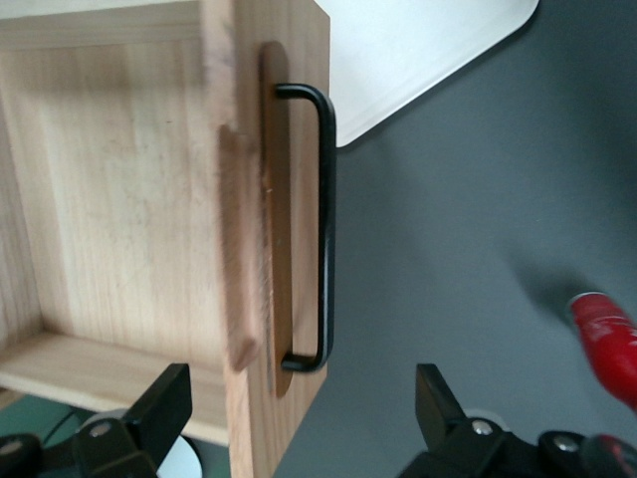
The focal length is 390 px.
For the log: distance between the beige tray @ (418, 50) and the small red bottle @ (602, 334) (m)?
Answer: approx 0.328 meters
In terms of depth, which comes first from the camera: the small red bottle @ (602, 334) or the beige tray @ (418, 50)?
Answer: The small red bottle is closest.
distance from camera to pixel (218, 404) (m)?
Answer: Estimated at 0.281 meters.
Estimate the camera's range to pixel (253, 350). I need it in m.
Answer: I'd say 0.212 meters.
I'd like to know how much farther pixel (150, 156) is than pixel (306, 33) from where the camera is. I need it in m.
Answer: Estimated 0.066 meters.
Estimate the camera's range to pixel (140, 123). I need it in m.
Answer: Maybe 0.301 meters.
